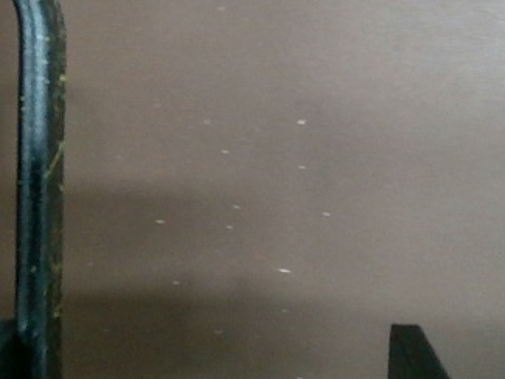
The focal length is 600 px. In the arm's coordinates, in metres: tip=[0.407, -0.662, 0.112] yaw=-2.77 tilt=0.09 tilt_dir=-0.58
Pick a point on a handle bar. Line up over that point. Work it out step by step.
Handle bar: at (41, 185)
Where the gripper would land: (243, 259)
Error right in the image ~ -0.033 m
Error up in the image ~ 0.051 m
Image right, in the arm's axes = (cos(yaw), sin(yaw)) = (cos(-2.77), sin(-2.77)) = (-0.932, -0.363)
Image up, in the arm's axes = (-sin(yaw), cos(yaw)) = (0.363, -0.932)
Move = error right * image right + error up * image up = -0.033 * (-0.932, -0.363) + 0.051 * (0.363, -0.932) = (0.049, -0.036) m
Target = tip + move = (0.407, -0.662) + (0.049, -0.036) = (0.456, -0.698) m
Distance to move = sqrt(0.049**2 + (-0.036)**2) = 0.061 m
Lined up before the move (within 0.02 m)? 0.061 >= 0.02, so no
